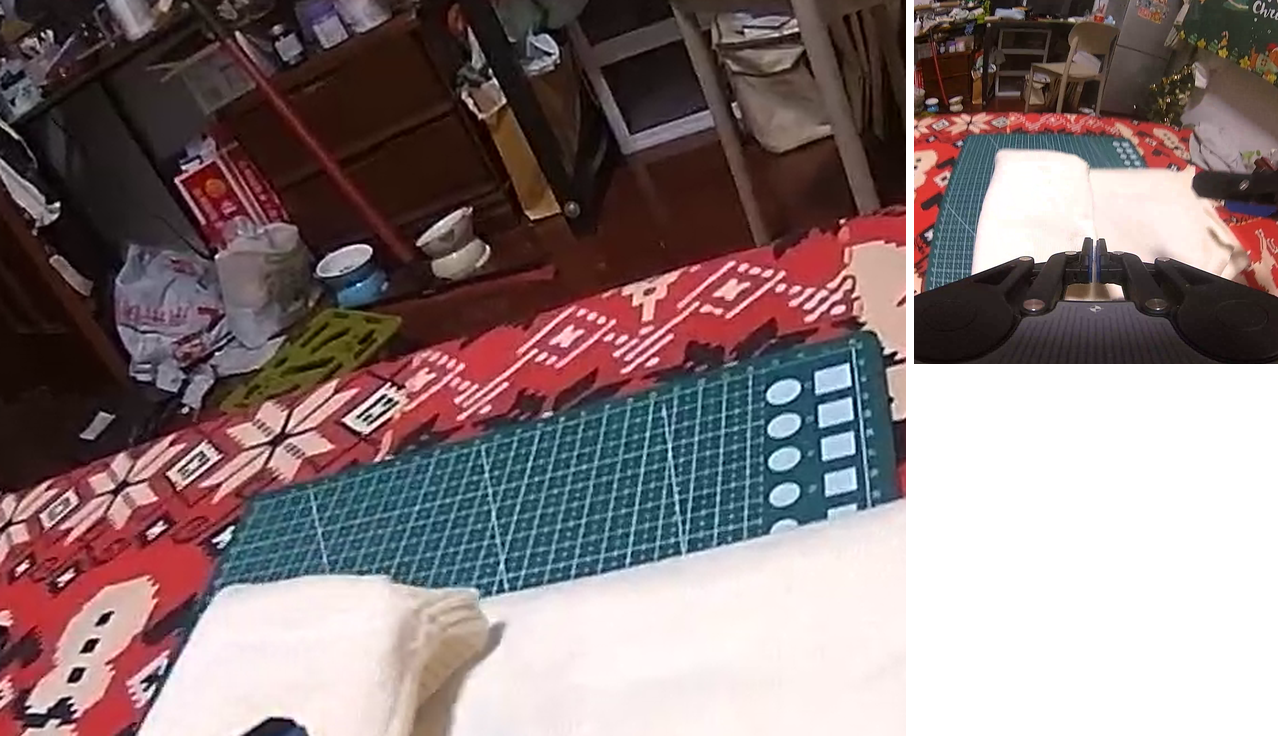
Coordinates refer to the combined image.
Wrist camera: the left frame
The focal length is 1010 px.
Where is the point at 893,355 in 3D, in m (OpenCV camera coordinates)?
(0.161, -0.007, 0.346)

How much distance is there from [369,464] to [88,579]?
0.630 feet

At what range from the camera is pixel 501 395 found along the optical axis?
0.471 m

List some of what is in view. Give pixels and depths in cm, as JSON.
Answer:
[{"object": "sweater", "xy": [693, 708], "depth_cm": 24.3}]

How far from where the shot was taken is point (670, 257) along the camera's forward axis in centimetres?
163.6

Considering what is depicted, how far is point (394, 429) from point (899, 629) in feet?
0.991

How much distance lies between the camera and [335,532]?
0.437m

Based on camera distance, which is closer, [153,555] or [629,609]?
[629,609]

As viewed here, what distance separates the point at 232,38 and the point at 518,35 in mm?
589

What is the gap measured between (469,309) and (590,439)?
1455mm

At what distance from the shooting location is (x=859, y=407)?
1.089 feet

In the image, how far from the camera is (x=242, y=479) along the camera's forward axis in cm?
53.5

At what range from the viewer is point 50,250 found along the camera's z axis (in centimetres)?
225.5

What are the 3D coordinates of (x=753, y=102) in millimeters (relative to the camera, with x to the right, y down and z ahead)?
(533, -497, 1746)

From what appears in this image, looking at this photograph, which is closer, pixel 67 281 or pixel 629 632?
pixel 629 632

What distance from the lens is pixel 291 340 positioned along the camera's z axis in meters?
2.185

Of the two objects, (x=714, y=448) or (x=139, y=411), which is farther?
(x=139, y=411)

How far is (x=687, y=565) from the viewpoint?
11.58 inches
